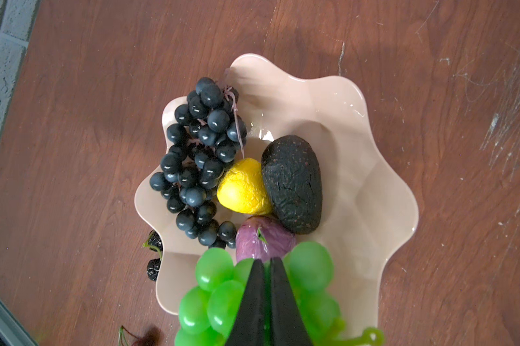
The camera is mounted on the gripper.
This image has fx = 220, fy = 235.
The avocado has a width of five centimetres.
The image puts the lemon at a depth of twenty-one centimetres.
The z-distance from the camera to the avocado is nineteen centimetres.
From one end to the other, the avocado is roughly nine centimetres.
